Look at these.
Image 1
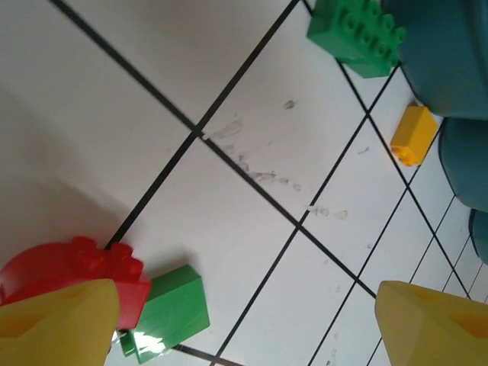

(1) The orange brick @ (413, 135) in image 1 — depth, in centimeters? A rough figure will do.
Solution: 24
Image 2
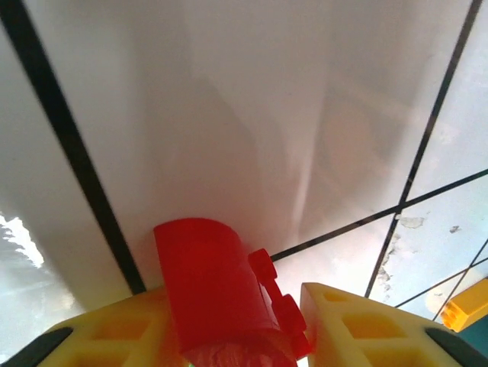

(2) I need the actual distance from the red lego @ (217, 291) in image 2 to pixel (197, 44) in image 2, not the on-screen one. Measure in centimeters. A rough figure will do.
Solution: 5
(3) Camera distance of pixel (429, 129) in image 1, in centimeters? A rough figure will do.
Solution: 25
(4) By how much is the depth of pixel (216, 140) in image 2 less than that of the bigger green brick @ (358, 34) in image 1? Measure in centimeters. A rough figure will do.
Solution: 10
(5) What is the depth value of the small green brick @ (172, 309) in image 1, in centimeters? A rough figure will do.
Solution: 15
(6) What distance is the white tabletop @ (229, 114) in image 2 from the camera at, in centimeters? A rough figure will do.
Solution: 7
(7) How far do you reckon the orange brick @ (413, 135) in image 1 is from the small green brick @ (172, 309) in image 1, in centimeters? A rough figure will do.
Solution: 22
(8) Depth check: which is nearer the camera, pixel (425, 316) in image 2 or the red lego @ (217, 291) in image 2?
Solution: red lego @ (217, 291) in image 2
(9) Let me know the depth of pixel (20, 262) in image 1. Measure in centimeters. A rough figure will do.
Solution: 11
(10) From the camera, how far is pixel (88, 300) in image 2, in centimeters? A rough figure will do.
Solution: 8
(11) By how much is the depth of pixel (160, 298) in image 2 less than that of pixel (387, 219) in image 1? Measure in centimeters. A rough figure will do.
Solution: 19
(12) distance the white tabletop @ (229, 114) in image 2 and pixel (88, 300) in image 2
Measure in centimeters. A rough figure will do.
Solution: 6
